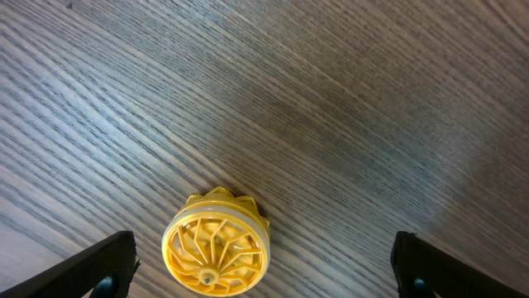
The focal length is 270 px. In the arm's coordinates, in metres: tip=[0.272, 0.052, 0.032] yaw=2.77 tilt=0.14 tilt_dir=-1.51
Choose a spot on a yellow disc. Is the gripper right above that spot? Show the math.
Yellow disc: at (216, 240)
Going straight down, the gripper lands at: (268, 187)
Offset right in the image ≈ -0.023 m
Offset up in the image ≈ -0.016 m
Image right, in the arm's axes = (cos(yaw), sin(yaw)) = (cos(2.77), sin(2.77)) = (-0.932, 0.363)
Image up, in the arm's axes = (-sin(yaw), cos(yaw)) = (-0.363, -0.932)
Move = offset right × image right + offset up × image up = -0.023 × (-0.932, 0.363) + (-0.016) × (-0.363, -0.932) = (0.027, 0.007) m
Target = tip + move = (0.272, 0.052) + (0.027, 0.007) = (0.299, 0.059) m
Distance to move = √(0.027² + 0.007²) = 0.028 m
Lined up (within 0.02 m)? 0.028 ≥ 0.02, so no
